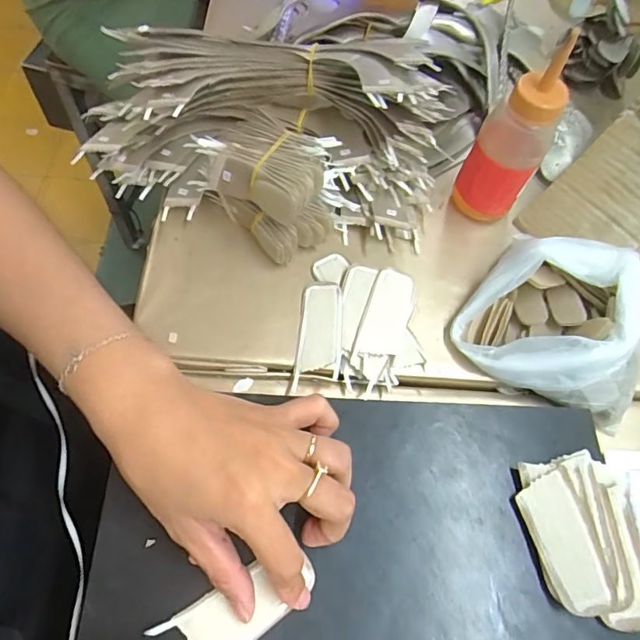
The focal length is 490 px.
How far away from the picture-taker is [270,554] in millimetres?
233

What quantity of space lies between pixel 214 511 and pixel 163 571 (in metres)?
0.069

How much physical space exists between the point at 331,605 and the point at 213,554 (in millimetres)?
73

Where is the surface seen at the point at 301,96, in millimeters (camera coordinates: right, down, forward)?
(-15, -181, 400)

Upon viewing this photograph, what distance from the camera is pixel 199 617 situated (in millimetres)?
259

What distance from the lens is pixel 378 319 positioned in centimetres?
35.5

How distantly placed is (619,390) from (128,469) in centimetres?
31.0

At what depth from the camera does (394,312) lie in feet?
1.180

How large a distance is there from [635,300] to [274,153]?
0.858ft

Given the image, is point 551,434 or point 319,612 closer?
point 319,612

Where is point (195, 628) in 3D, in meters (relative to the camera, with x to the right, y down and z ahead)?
(-0.064, 0.160, 0.256)

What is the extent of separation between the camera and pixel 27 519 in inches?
13.65

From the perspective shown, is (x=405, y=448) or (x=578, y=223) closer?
(x=405, y=448)

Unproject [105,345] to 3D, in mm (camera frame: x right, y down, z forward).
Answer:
(-113, 13, 260)

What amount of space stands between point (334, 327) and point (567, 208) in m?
0.217

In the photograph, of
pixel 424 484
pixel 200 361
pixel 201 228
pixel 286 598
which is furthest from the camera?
pixel 201 228

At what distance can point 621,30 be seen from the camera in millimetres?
469

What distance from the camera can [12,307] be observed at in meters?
0.266

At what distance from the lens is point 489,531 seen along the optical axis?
29.1 cm

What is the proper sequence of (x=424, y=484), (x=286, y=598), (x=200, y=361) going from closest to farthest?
(x=286, y=598) < (x=424, y=484) < (x=200, y=361)

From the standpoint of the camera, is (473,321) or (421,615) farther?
(473,321)

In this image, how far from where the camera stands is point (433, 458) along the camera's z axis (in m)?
0.309
